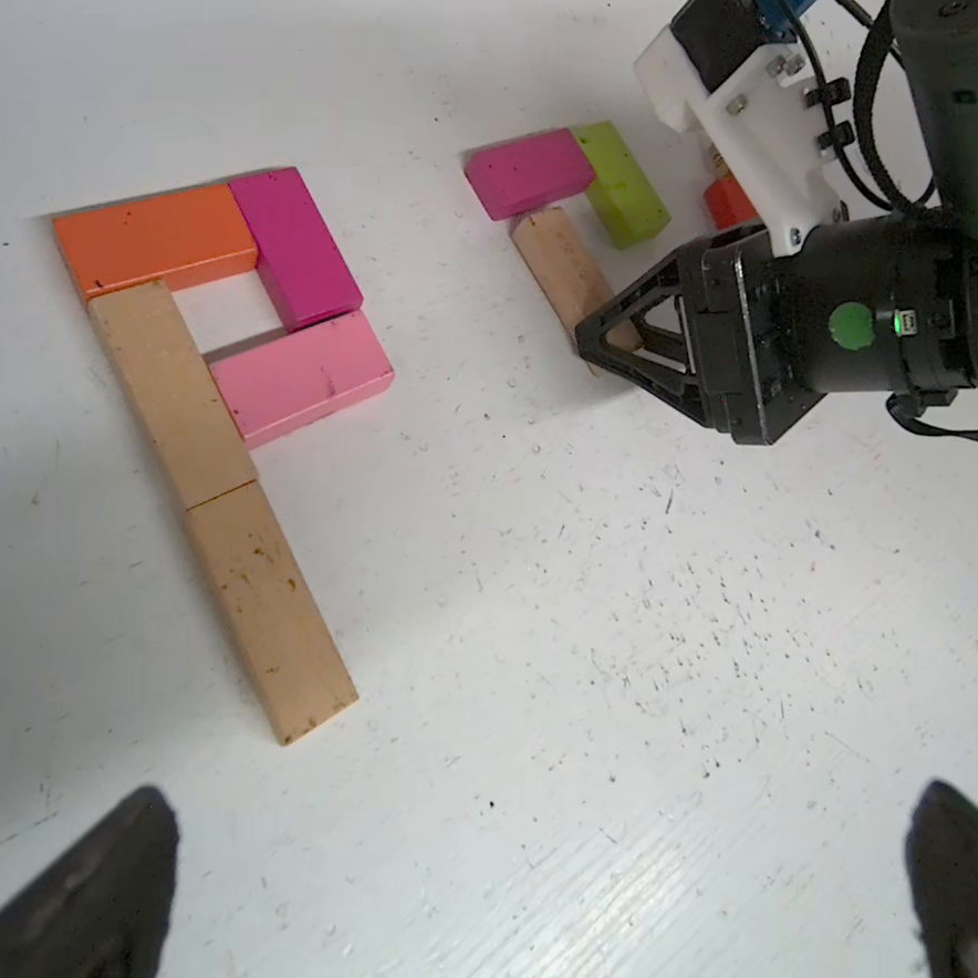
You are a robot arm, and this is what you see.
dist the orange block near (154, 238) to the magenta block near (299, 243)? Approximately 0.050 meters
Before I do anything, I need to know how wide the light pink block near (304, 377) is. Approximately 0.031 meters
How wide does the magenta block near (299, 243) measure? Approximately 0.030 meters
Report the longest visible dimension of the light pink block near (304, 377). Approximately 0.058 meters
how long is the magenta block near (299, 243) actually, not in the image Approximately 0.063 meters
